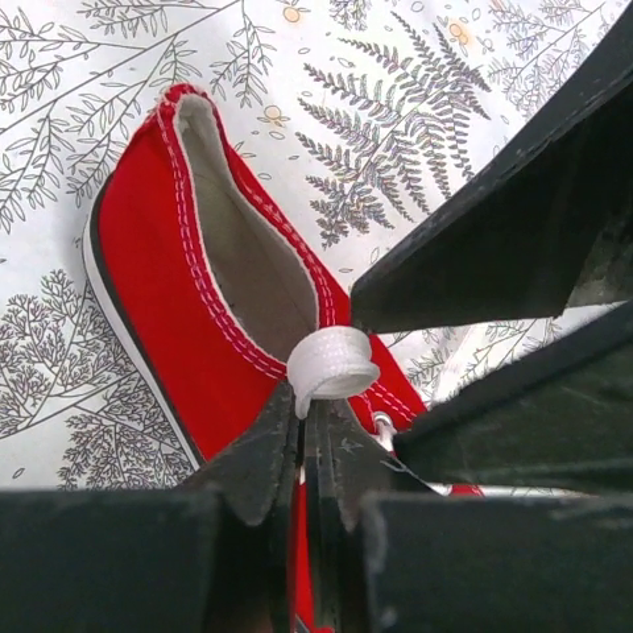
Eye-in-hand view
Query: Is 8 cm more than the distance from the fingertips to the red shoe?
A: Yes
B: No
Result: A
